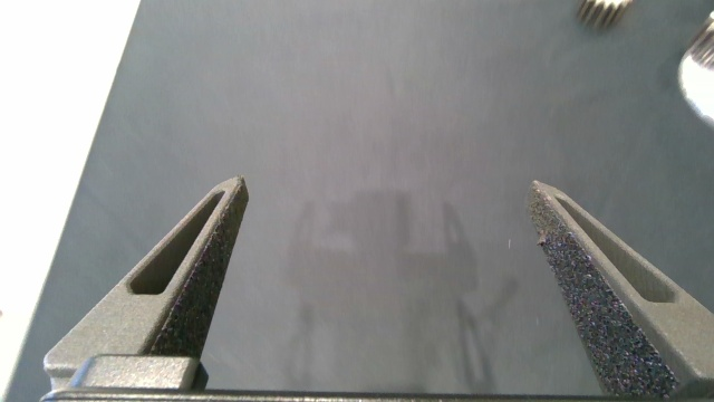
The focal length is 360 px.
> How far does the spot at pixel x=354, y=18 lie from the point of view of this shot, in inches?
14.6
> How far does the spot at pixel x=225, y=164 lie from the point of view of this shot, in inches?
12.0
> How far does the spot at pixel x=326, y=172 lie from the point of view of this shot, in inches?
11.6
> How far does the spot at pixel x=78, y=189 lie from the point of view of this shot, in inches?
11.9
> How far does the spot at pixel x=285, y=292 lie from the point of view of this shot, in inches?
10.1
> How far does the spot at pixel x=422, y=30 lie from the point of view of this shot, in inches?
14.0
